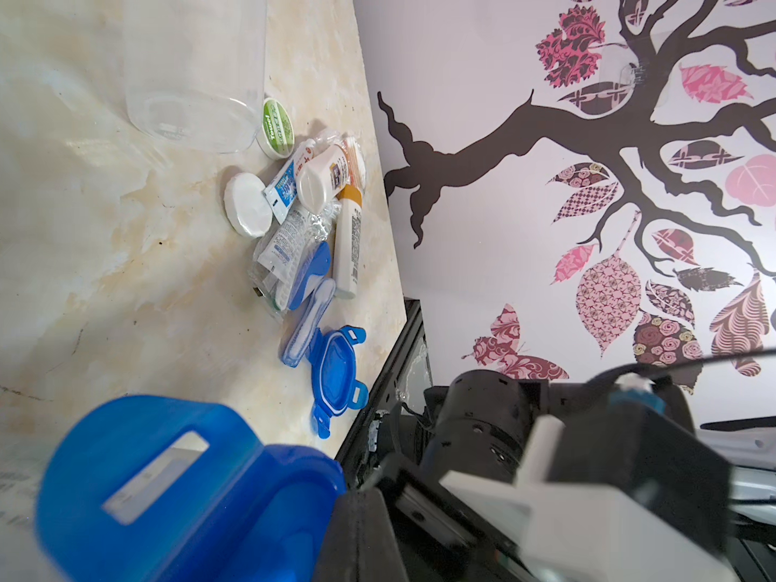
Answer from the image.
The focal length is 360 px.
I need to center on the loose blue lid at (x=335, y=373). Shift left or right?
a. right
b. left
b.
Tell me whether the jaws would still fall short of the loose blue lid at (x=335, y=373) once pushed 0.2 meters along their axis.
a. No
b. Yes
b.
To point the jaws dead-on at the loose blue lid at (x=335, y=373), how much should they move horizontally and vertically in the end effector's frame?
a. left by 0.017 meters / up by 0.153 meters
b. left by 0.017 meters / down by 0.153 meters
b.
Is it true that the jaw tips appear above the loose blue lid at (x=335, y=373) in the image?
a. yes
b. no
b.
